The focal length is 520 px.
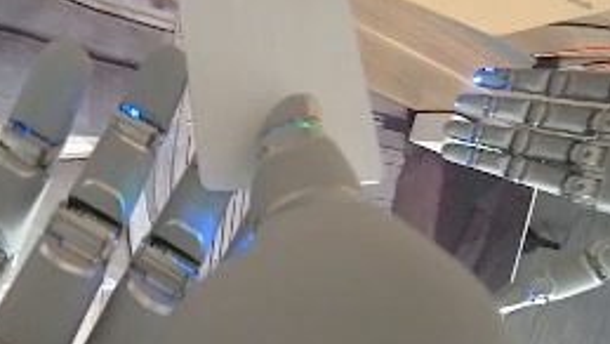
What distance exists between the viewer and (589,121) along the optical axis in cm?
43.4

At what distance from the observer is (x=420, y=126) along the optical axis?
0.918m

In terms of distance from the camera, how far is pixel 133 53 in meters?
0.636

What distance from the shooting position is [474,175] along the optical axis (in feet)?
3.302

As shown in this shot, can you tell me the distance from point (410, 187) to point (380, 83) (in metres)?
0.190

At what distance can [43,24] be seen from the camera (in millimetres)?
558

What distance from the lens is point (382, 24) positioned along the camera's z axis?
60.5 centimetres

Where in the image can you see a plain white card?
[269,20]

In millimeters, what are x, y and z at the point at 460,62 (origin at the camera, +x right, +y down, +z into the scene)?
(162, -107, 675)

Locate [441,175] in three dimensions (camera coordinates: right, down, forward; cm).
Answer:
(21.4, 1.3, 96.8)

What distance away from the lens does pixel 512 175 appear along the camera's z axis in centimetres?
47.2

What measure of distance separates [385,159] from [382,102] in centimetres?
8.1

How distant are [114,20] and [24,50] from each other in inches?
4.56

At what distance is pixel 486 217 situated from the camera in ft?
3.357
